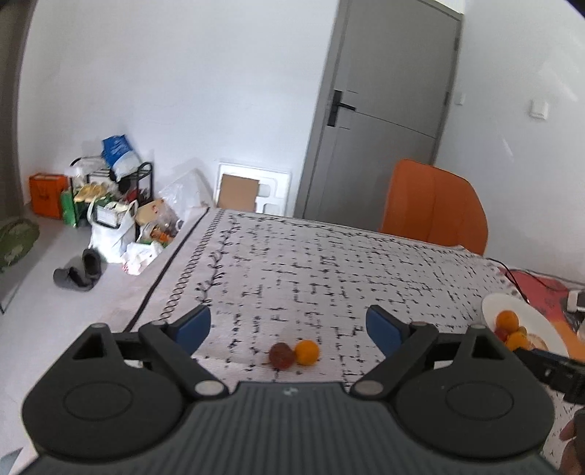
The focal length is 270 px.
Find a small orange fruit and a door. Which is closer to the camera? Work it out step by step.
Small orange fruit: at (306, 352), depth ≈ 24.2 cm
Door: at (384, 110), depth ≈ 151.6 cm
Compare the depths: 24.2 < 151.6
Closer: small orange fruit
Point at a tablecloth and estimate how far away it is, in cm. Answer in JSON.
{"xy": [329, 263], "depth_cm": 42.4}
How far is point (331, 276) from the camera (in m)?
0.39
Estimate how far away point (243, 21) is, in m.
1.23
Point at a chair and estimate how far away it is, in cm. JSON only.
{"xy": [435, 205], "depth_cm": 84.4}
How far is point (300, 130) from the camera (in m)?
1.59
